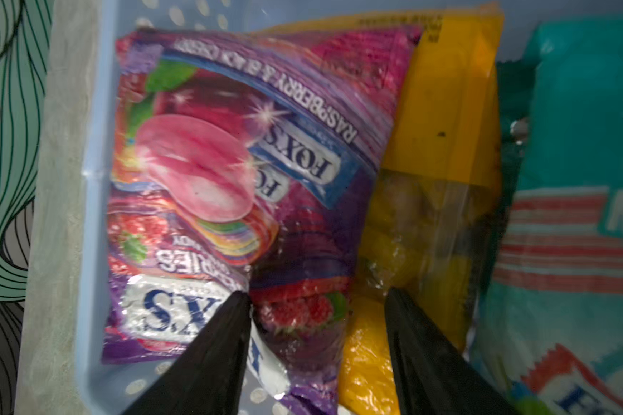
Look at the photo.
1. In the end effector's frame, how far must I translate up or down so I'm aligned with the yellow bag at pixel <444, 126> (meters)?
up: 0.069 meters
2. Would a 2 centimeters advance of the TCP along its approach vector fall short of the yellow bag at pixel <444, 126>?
yes
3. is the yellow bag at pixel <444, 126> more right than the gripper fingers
yes
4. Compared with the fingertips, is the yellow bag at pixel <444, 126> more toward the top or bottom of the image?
top
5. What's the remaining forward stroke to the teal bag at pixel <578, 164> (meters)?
0.007 meters
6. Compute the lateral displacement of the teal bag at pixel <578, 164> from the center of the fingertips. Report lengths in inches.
right: 2.9 inches
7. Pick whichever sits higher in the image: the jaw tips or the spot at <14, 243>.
the spot at <14, 243>
